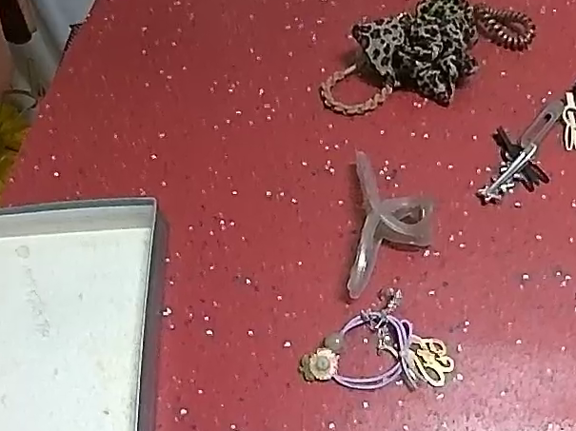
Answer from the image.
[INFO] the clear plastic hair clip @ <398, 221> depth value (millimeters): 375
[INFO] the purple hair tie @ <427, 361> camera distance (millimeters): 358
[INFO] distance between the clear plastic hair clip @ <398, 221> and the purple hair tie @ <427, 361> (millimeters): 91
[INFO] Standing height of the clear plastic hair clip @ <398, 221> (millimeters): 30
